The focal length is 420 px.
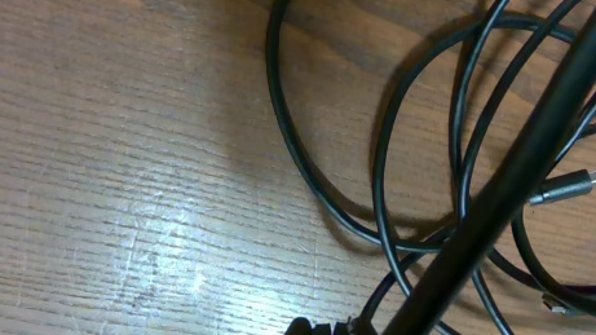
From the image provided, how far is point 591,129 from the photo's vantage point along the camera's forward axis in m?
0.175

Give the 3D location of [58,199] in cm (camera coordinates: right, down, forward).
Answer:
(-8.9, 1.2, 16.3)

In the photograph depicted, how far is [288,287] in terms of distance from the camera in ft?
0.585

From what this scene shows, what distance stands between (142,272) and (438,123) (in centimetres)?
13.4

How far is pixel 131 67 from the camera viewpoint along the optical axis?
0.156 m

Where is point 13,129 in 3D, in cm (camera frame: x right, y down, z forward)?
(-10.1, -1.3, 15.7)

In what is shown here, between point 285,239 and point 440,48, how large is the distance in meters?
0.098

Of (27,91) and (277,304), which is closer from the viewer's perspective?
(27,91)

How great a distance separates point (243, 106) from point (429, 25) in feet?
0.256

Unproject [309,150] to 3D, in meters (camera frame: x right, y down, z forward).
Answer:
(0.005, -0.006, 0.168)

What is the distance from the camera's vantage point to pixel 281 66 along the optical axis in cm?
16.0

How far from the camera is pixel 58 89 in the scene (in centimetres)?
15.6

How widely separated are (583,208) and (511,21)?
9.3 centimetres

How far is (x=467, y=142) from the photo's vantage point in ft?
0.567

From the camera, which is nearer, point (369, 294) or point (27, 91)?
point (27, 91)

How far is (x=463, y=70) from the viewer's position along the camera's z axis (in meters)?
0.163

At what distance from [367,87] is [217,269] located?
0.313 ft

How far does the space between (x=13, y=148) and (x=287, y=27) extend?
0.108m

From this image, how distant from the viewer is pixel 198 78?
0.159 m

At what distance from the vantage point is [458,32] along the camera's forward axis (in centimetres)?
16.1
